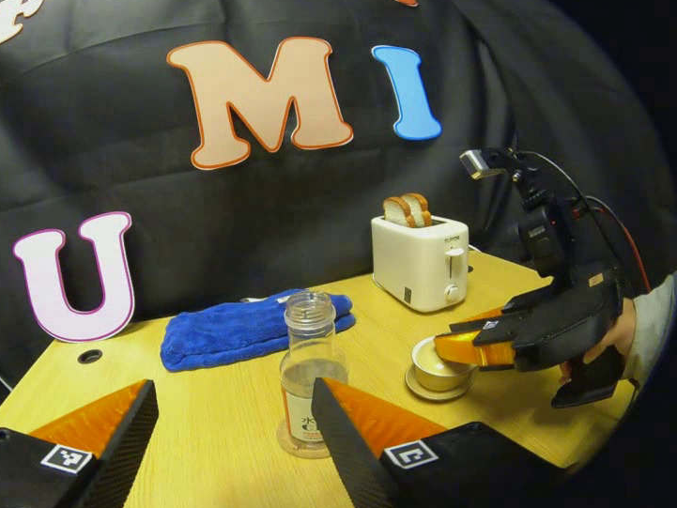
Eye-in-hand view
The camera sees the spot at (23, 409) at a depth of 18.7 cm.
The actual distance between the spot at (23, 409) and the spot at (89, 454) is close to 42.3 cm.
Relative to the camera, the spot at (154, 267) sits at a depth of 51.3 cm.
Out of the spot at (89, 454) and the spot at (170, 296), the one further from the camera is the spot at (170, 296).
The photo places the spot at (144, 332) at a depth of 47.2 cm.
